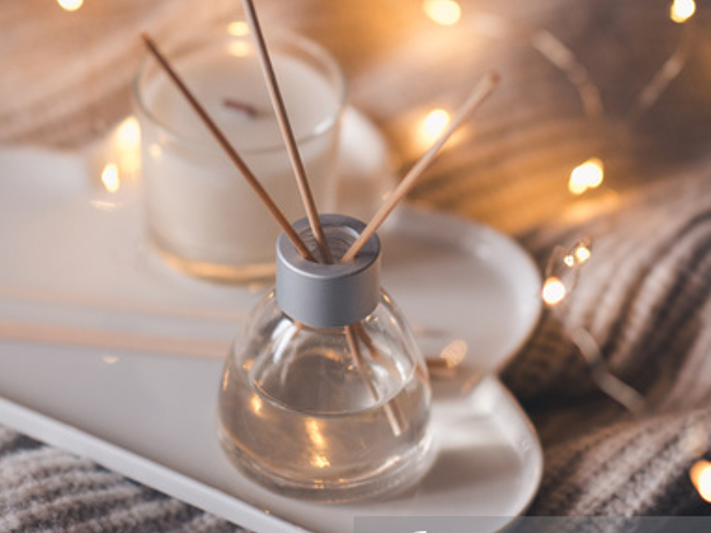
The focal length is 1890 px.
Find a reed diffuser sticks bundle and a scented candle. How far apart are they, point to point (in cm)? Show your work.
Reed diffuser sticks bundle: pixel (287, 129), depth ~ 54.9 cm
Scented candle: pixel (244, 114), depth ~ 63.7 cm
Gap in the image plane ~ 1.4 cm
Depth gap = 63.7 - 54.9 = 8.8 cm
Straight-line distance = sqrt(gap in the image plane**2 + depth gap**2) = sqrt(1.4**2 + 8.8**2) = 8.9 cm
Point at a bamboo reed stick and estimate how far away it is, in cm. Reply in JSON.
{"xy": [47, 332], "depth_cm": 63.3}
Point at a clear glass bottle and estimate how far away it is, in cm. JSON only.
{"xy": [326, 379], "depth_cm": 56.7}
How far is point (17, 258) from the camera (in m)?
0.666
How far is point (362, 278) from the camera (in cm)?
54.3
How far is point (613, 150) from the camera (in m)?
0.734
